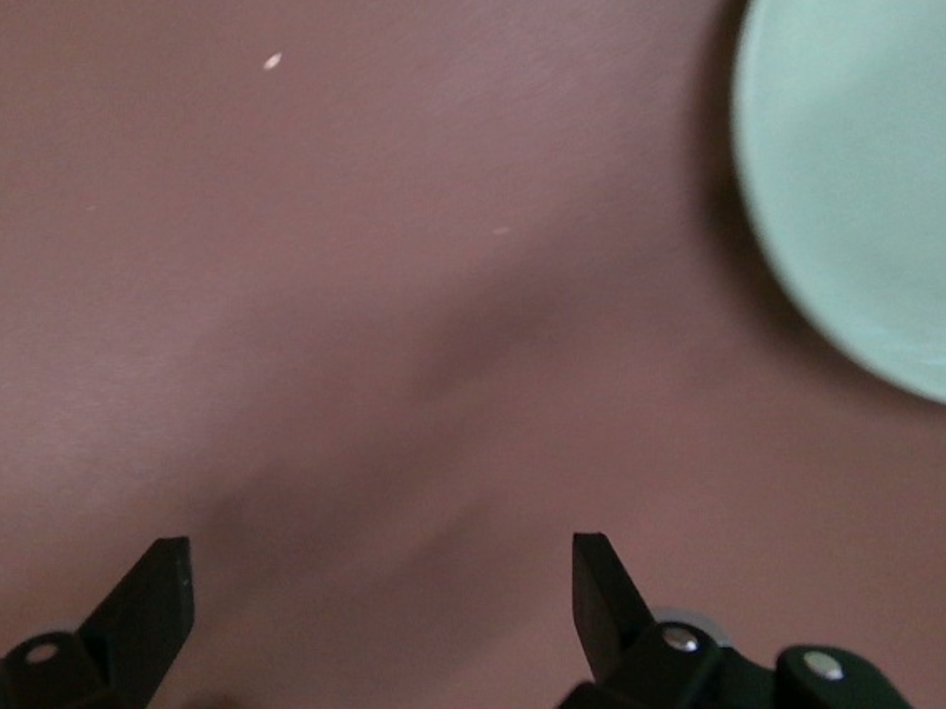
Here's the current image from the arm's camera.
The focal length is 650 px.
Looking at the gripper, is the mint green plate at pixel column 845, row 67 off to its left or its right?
right
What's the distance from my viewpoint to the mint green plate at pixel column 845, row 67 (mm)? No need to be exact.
209
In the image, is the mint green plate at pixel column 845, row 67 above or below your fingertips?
above
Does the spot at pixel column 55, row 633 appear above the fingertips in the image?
no
